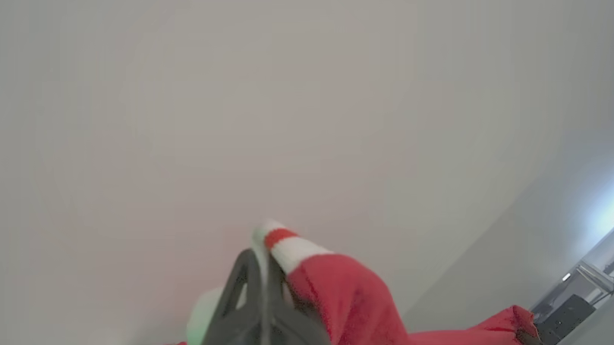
depth at the spot at pixel [240, 35] ... 24.2 cm
the spot at pixel [13, 337] depth from viewpoint ... 25.9 cm
camera depth of the spot at pixel [193, 114] ... 25.1 cm
